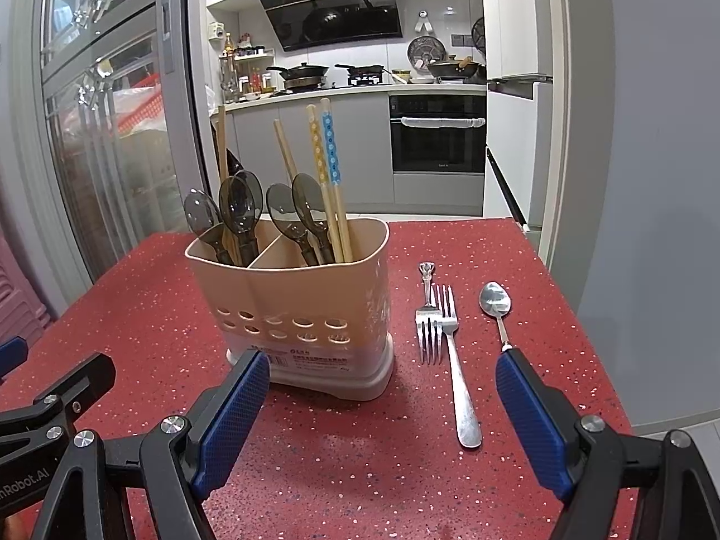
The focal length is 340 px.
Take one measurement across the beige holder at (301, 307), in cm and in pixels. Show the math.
True span ≈ 12.1 cm
Opposite edges: (287, 238), (291, 384)
Span in the image = √((291 - 287)² + (384 - 238)²) = 146 px
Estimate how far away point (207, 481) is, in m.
0.061
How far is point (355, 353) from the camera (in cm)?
24.9
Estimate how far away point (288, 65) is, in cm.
216.3
